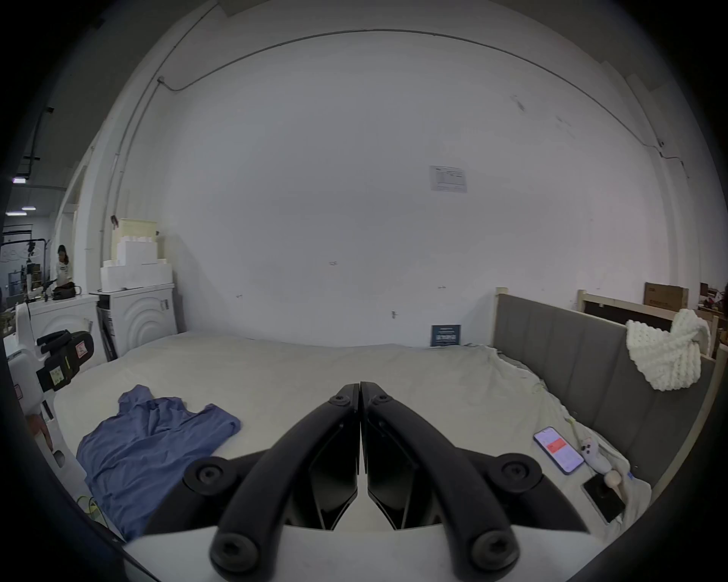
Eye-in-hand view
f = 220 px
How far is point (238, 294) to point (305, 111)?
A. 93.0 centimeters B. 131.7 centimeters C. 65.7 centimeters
B. 131.7 centimeters
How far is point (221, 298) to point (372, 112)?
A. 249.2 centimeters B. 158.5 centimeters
B. 158.5 centimeters
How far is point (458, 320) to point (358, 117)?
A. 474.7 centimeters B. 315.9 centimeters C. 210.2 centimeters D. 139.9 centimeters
D. 139.9 centimeters
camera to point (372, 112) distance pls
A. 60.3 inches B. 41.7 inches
B. 41.7 inches
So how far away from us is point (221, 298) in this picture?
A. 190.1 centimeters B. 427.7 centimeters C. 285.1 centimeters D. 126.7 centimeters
D. 126.7 centimeters
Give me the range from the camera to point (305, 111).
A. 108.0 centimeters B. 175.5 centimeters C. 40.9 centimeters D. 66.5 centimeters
A. 108.0 centimeters
